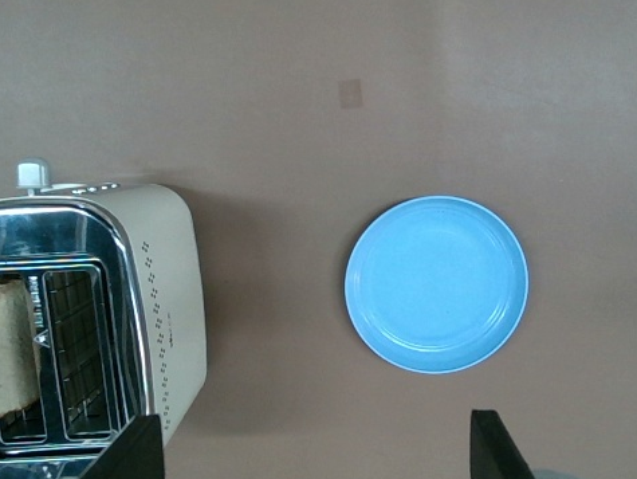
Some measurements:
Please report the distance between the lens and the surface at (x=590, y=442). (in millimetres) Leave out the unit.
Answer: 602
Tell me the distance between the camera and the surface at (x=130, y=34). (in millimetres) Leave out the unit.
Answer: 544
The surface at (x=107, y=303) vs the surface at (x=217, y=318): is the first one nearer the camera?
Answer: yes
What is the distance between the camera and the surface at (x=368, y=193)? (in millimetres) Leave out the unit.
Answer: 562
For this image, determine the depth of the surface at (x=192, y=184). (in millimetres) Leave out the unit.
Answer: 570
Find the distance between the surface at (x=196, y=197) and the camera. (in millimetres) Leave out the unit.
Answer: 573
